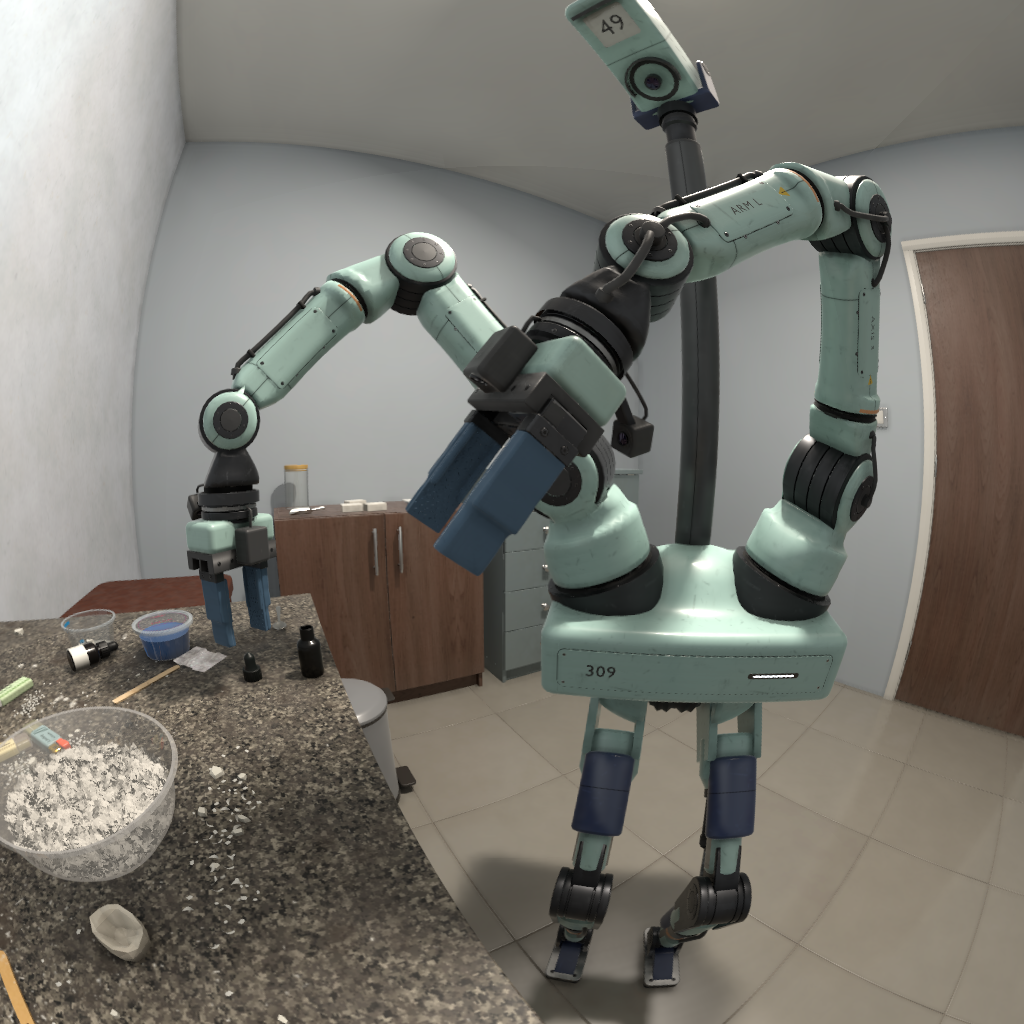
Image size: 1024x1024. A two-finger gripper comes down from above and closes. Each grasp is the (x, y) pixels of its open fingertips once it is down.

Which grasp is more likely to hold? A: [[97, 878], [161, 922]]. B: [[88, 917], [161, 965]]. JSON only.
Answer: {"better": "B", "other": "slips"}

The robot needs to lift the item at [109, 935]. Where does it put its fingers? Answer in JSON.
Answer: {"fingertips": [[97, 959], [153, 914]]}

